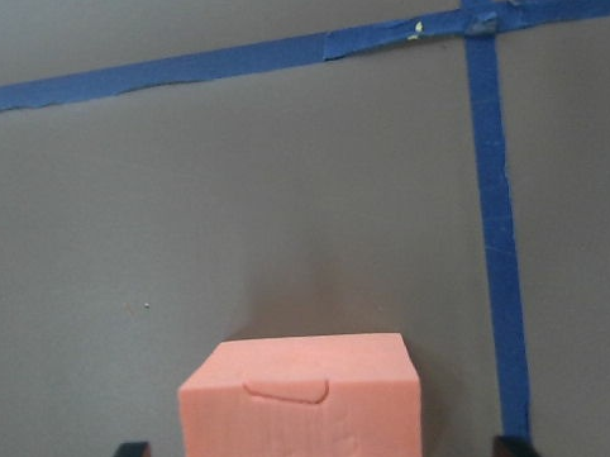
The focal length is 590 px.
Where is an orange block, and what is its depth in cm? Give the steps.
Position in the image: (301, 425)
Opposite edges: (186, 450), (419, 438)
Size in the image = sqrt((419 - 186)^2 + (450 - 438)^2) = 233 px
Actual size: about 5.6 cm
Distance = focal length * actual size / size in the image = 590 * 5.6 / 233 = 14.2 cm
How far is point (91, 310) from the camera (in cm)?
20.8
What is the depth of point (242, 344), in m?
0.193
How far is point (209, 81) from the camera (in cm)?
19.7
